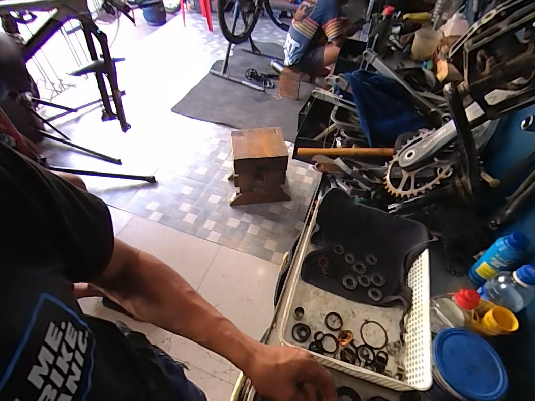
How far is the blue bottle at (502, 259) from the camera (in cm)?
57.6
